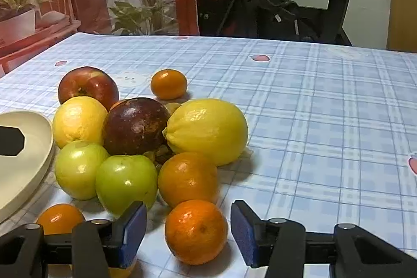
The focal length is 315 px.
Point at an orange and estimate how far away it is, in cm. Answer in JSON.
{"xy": [197, 230], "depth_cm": 17.9}
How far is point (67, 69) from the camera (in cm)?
51.2
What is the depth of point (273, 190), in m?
0.233
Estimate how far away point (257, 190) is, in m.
0.235
